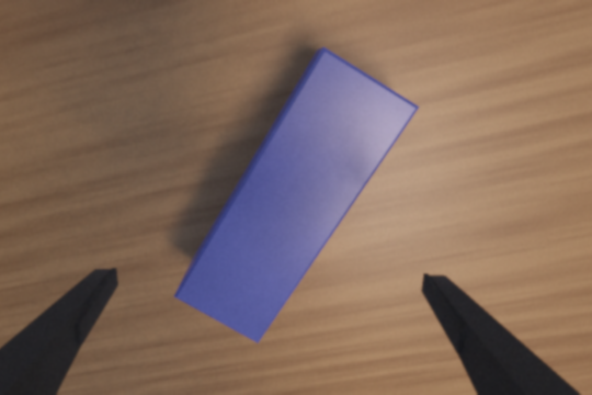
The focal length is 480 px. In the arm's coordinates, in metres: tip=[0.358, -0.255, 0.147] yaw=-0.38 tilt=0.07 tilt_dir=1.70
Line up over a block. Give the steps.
Block: pixel (294, 193)
Going straight down, the gripper lands at: (274, 219)
Gap right in the picture ≈ 0.009 m
Gap up in the picture ≈ 0.011 m
Picture right, in the arm's axes = (cos(yaw), sin(yaw)) = (cos(-0.38), sin(-0.38)) = (0.929, -0.371)
Picture up, in the arm's axes = (-sin(yaw), cos(yaw)) = (0.371, 0.929)
Move = gap right × picture right + gap up × picture up = 0.009 × (0.929, -0.371) + 0.011 × (0.371, 0.929) = (0.012, 0.007) m
Target = tip + move = (0.358, -0.255) + (0.012, 0.007) = (0.370, -0.248) m
Length of the move = √(0.012² + 0.007²) = 0.014 m
Lined up to begin with (within 0.02 m)? 0.014 < 0.02, so yes
